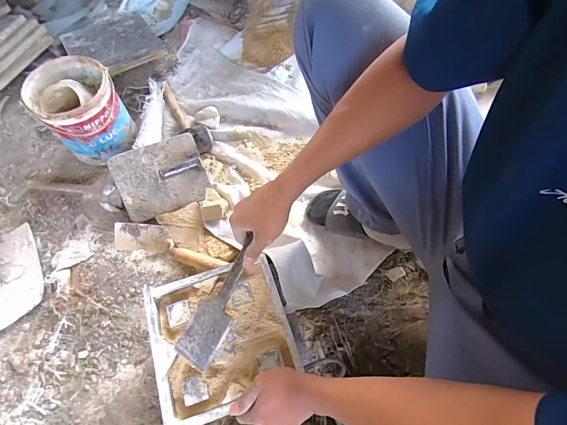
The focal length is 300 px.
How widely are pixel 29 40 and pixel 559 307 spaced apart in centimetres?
124.5

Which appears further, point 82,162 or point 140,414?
point 82,162

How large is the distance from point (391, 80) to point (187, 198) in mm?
534

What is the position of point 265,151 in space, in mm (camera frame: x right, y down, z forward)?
(-51, -167, 825)

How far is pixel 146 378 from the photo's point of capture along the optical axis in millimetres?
585

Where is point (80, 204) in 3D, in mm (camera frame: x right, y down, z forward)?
(-512, -19, 738)

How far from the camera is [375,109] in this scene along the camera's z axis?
0.38 meters

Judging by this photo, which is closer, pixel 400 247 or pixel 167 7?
pixel 400 247

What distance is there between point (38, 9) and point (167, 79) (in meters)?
0.57

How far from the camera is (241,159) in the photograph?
0.80 m

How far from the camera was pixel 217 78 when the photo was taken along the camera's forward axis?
2.989ft

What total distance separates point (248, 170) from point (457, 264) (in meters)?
0.52

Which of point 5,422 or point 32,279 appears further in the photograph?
point 32,279

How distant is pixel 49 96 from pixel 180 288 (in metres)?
0.54

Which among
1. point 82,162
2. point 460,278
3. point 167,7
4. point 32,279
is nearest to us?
point 460,278

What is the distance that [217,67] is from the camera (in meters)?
0.93

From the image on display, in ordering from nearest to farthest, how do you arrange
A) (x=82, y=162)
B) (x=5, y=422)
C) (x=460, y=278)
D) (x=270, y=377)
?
1. (x=460, y=278)
2. (x=270, y=377)
3. (x=5, y=422)
4. (x=82, y=162)

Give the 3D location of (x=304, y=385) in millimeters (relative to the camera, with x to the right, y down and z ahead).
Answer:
(30, 245, 422)

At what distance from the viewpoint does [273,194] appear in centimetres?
40.9

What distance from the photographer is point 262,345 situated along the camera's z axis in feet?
1.65

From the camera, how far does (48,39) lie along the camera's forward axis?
2.848 ft

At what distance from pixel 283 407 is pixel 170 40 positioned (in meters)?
1.05

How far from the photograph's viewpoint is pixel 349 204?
25.68 inches
